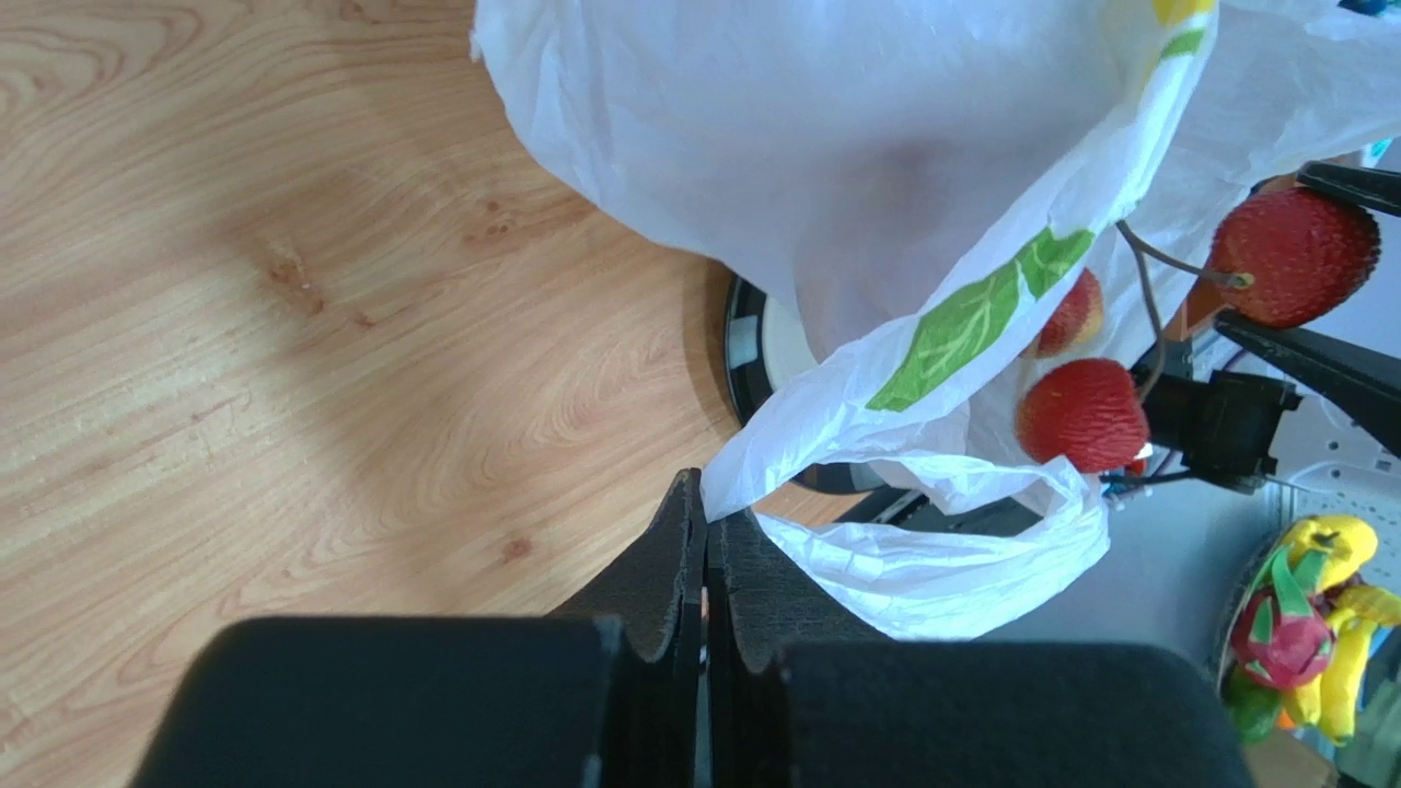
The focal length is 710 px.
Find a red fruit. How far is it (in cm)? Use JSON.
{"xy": [1081, 419], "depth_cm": 23.0}
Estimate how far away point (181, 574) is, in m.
0.305
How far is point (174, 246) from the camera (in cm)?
27.8
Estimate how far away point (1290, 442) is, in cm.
48.8
